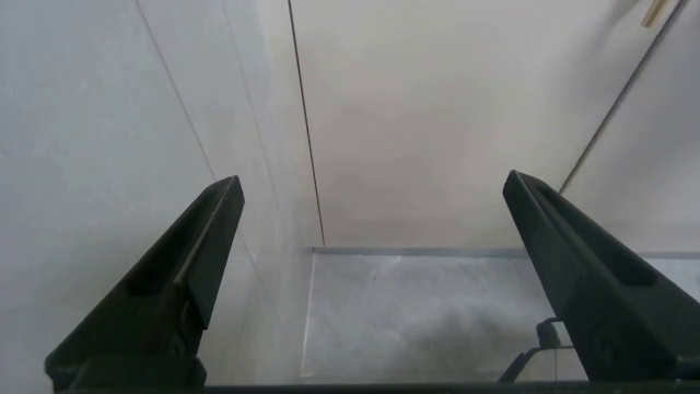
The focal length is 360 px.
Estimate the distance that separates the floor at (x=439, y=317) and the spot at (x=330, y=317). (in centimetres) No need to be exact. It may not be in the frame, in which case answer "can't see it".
22
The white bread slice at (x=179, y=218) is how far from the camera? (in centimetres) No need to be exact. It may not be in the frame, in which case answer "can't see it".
can't see it
